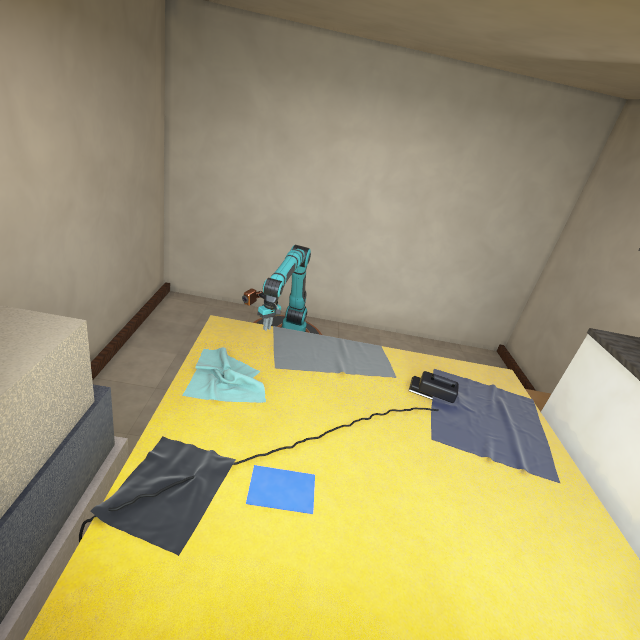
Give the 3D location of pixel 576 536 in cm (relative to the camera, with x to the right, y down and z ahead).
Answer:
(99.3, 83.8, 154.8)

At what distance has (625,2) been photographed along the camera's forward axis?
52.79 inches

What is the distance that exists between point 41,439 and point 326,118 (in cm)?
305.9

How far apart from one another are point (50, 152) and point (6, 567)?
6.111 ft

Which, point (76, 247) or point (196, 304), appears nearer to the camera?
point (76, 247)

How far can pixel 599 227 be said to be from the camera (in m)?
3.27

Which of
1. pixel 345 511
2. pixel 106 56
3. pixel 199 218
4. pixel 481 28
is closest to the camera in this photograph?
pixel 345 511

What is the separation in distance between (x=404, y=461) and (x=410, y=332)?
271.1cm

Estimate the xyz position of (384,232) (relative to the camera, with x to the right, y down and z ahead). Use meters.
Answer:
(0.613, -0.831, 3.799)

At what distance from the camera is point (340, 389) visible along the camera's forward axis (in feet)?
6.76

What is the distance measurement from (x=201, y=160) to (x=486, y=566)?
352.3cm

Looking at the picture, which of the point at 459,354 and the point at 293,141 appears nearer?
the point at 293,141

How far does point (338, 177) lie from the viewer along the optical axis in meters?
3.57

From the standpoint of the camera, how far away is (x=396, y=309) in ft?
13.73

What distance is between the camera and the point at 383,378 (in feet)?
7.29

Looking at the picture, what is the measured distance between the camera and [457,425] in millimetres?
1988

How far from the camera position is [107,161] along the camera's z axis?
261.2 cm

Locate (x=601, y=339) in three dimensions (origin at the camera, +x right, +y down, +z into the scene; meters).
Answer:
(1.401, 0.097, 1.990)

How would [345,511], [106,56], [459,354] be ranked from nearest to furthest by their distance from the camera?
1. [345,511]
2. [106,56]
3. [459,354]

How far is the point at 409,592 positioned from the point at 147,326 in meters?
3.00

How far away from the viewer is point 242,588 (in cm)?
116.2

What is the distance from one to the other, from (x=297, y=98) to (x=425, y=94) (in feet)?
3.42

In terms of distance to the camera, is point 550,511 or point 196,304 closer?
point 550,511
